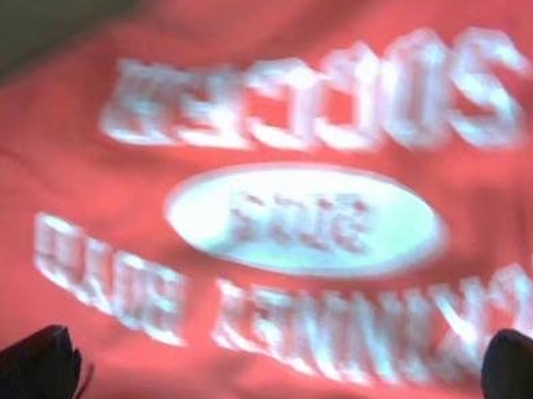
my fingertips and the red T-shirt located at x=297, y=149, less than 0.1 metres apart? no
